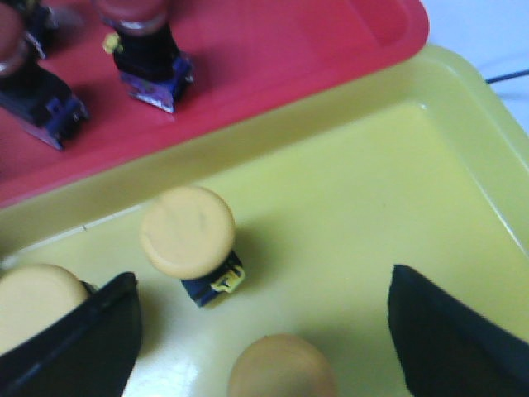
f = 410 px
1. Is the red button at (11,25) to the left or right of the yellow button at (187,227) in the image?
Left.
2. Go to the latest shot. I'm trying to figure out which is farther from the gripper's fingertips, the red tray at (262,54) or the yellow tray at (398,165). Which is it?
The red tray.
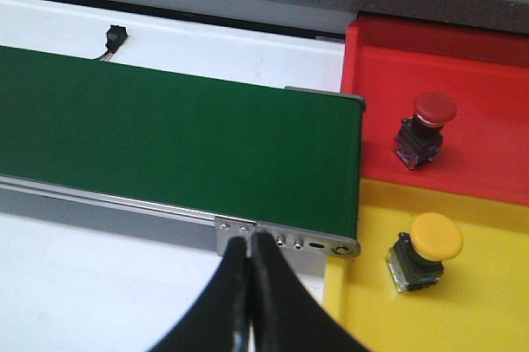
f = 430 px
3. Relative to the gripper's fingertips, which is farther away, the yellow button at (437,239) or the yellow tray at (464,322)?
The yellow tray.
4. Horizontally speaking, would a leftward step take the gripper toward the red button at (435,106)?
Nope.
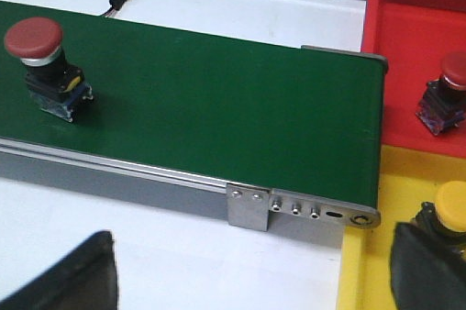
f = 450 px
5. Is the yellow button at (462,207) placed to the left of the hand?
Nope.
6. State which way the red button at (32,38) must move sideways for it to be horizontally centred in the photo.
Right.
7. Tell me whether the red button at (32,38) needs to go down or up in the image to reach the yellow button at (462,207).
Down.
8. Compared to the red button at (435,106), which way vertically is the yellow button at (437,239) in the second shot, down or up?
Down.
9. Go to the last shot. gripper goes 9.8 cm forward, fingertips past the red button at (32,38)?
Nope.
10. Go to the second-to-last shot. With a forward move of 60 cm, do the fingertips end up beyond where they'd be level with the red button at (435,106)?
Yep.
